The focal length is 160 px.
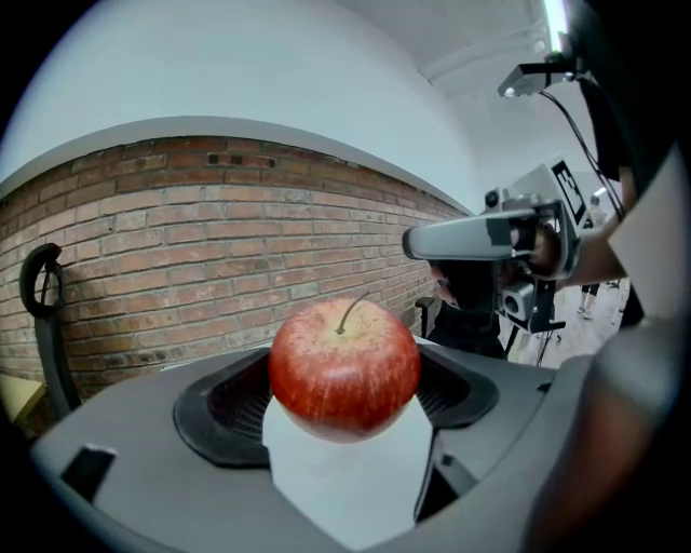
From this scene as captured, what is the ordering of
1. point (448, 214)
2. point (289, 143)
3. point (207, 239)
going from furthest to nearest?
point (448, 214), point (289, 143), point (207, 239)

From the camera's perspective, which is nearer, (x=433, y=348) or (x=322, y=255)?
(x=433, y=348)

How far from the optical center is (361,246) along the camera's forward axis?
0.730 meters

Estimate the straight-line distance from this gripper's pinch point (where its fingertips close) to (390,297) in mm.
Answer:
831

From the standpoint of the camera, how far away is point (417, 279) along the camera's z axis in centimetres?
107.8

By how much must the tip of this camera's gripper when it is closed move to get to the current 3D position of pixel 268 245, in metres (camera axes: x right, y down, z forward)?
(-0.253, -0.147, 0.381)

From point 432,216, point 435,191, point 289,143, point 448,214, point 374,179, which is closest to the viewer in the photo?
point 289,143

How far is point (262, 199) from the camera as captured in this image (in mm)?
462

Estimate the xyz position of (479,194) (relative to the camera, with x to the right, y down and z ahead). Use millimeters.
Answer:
(2097, -1238, 1943)

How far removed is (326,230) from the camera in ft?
2.017

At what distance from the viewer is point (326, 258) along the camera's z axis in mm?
626

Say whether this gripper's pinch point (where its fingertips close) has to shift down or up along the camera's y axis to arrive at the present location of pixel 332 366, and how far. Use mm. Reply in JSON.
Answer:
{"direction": "up", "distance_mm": 20}

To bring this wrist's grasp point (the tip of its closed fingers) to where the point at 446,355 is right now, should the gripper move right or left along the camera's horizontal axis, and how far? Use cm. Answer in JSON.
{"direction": "right", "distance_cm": 3.6}

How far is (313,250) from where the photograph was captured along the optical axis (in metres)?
0.590

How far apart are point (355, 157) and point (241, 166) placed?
1.378 feet

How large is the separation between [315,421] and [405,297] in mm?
1037

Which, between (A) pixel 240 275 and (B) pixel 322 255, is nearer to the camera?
(A) pixel 240 275

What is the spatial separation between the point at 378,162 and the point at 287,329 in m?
0.756

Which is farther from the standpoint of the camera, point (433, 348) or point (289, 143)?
point (289, 143)

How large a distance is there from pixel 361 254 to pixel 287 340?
2.248 ft

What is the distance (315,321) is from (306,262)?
0.521 meters

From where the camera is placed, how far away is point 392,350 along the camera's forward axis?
60mm

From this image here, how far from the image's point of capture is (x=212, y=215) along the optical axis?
14.88 inches

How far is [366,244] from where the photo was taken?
29.49 inches

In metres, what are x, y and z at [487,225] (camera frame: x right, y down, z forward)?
(0.094, -0.033, 0.085)

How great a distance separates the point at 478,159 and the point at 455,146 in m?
1.717

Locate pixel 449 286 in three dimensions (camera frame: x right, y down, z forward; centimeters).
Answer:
(10.1, 1.2, 14.1)
